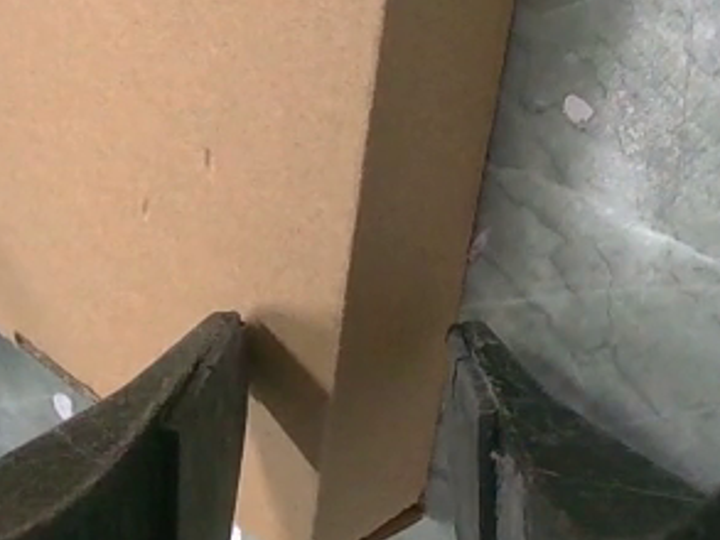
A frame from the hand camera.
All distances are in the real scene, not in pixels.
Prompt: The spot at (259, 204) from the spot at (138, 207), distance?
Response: 0.031m

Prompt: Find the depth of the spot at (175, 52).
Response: 0.147m

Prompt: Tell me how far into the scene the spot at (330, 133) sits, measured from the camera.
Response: 0.129m

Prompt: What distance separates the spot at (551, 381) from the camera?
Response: 0.151m

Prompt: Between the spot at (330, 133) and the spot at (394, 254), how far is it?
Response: 0.021m

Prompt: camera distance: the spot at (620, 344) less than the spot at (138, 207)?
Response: yes

